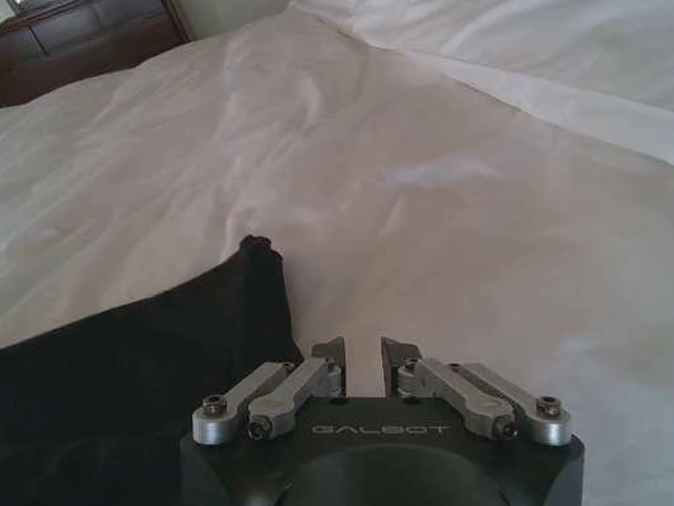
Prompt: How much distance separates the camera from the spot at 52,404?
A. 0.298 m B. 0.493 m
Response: A

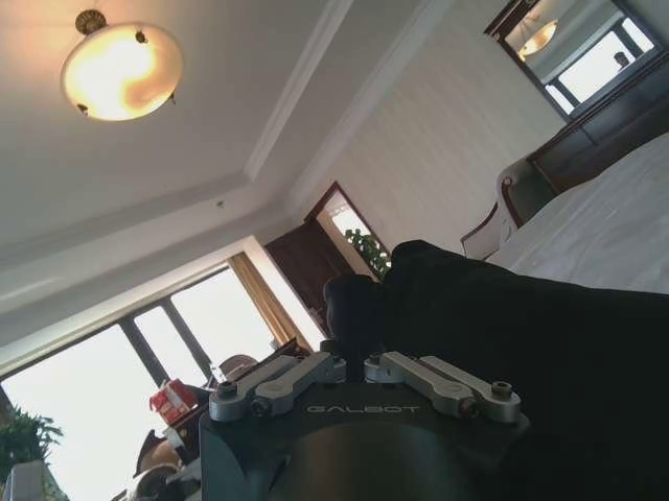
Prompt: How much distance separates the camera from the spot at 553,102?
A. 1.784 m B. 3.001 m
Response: B

